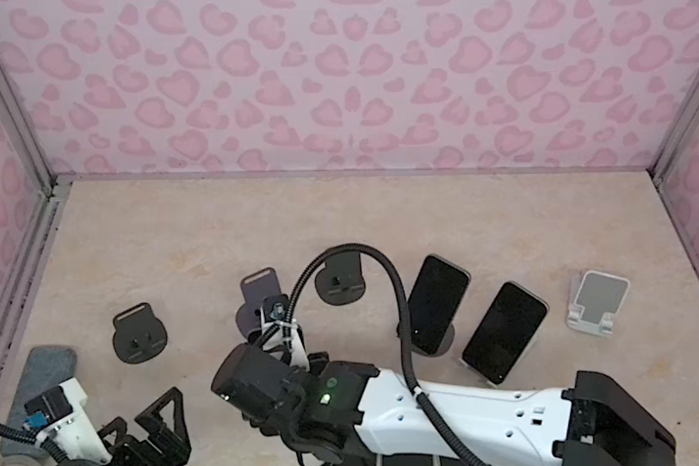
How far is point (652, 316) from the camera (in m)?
1.03
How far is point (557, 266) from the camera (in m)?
1.10
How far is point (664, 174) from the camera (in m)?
1.25
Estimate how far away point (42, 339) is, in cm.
100.8
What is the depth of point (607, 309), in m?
0.99
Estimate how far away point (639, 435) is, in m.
0.50
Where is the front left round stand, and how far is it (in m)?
(138, 337), 0.961 m
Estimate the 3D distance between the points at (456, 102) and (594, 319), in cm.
43.6
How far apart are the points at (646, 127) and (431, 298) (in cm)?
59.9
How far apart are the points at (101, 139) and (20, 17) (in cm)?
25.7
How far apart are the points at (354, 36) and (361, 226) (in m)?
0.33
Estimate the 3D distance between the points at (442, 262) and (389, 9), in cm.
41.3
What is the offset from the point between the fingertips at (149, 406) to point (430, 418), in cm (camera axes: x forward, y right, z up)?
-19.6, 28.6, 4.4
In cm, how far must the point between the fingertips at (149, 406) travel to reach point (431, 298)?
41.7
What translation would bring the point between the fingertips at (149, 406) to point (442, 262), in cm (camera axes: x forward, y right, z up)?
17.5, 36.7, 15.4
